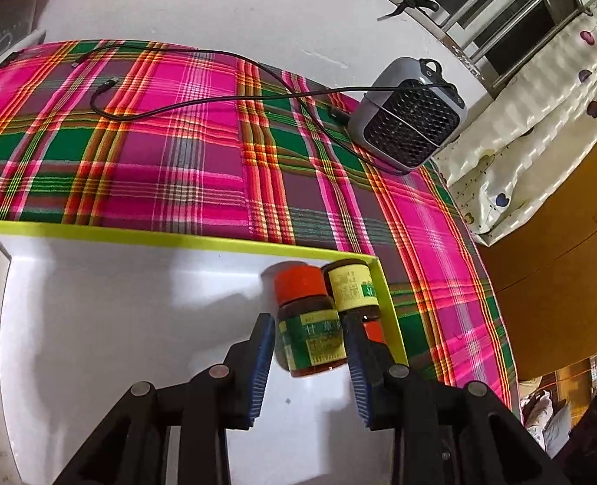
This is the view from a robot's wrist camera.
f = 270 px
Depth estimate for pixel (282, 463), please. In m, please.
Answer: about 0.107 m
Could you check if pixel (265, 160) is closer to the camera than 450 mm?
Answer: yes
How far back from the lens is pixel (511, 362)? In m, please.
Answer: about 0.262 m
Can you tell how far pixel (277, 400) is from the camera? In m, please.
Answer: about 0.126 m
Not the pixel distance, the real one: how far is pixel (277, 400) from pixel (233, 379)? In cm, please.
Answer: about 6.4 cm
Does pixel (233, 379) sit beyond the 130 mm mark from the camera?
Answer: no
